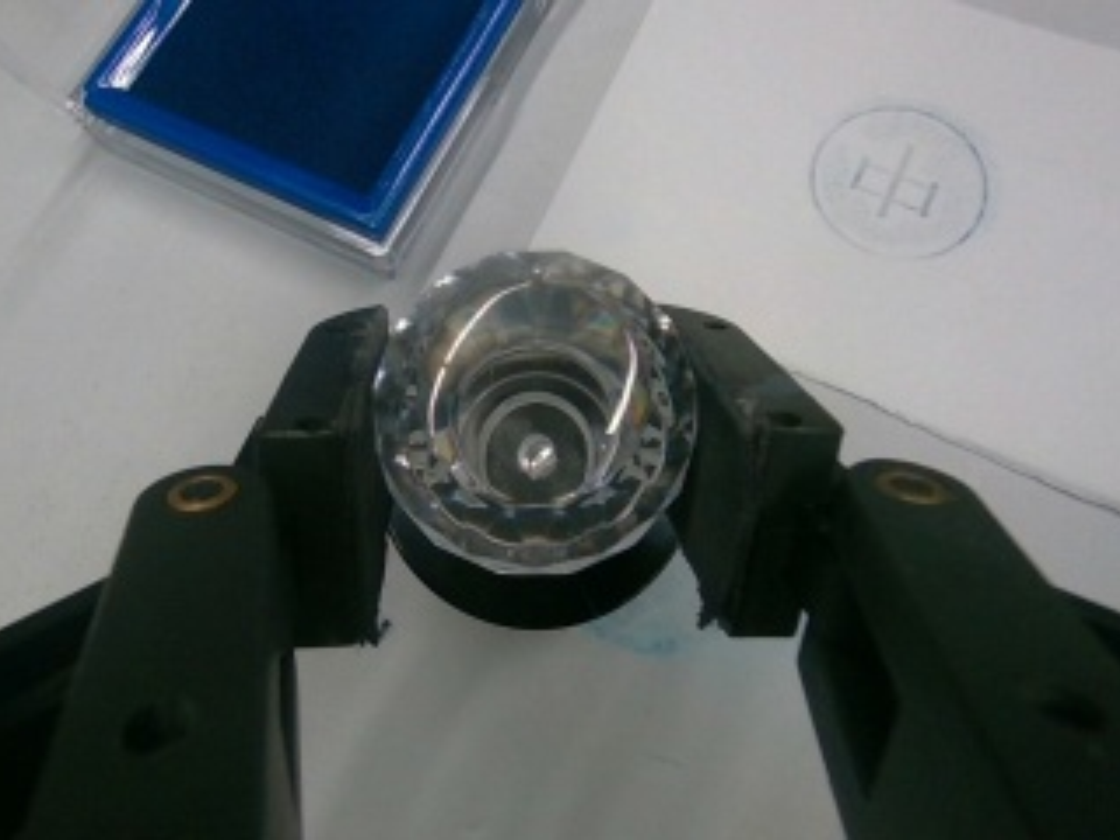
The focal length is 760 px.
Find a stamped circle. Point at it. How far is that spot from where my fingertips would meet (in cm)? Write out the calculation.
Where the fingertips would meet: pixel (513, 387), depth ≈ 10.8 cm
Stamped circle: pixel (897, 166), depth ≈ 17.6 cm
Forward = object depth − fingertip depth = 17.6 − 10.8 = 6.8 cm
Right of the fingertips ≈ 9.3 cm
Down from the fingertips ≈ -5.5 cm
Total distance = √(forward² + right² + down²) = √(6.8² + 9.3² + (-5.5)²) = 12.8 cm
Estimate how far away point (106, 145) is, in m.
0.188
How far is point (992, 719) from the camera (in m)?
0.052
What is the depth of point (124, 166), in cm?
19.0
